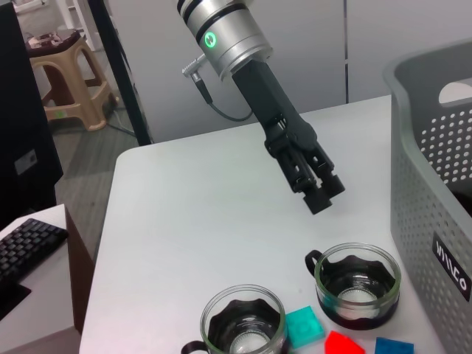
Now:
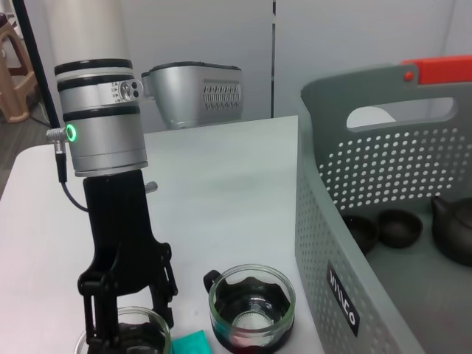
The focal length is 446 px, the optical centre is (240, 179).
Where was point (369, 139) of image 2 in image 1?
[462, 113]
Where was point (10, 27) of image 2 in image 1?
[83, 41]
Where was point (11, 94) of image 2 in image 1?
[88, 104]
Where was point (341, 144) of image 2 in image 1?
[433, 121]
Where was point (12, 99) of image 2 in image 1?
[89, 109]
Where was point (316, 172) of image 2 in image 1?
[416, 147]
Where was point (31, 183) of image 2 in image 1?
[133, 181]
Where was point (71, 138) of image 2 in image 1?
moved
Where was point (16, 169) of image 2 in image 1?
[118, 170]
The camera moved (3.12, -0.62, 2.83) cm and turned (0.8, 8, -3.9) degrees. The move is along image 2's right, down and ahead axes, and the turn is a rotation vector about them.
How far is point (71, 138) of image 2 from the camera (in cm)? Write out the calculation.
Same point in image 1: it moved, so can't triangulate
Depth by eye ≈ 33.2 cm
